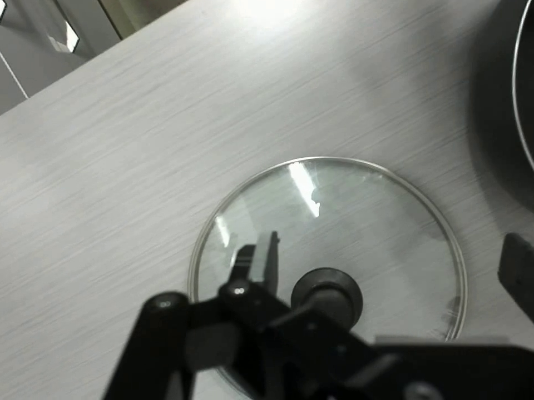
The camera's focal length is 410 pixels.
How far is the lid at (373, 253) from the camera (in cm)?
36.6
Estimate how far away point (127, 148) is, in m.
0.375
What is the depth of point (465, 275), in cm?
35.5
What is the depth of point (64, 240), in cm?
38.9
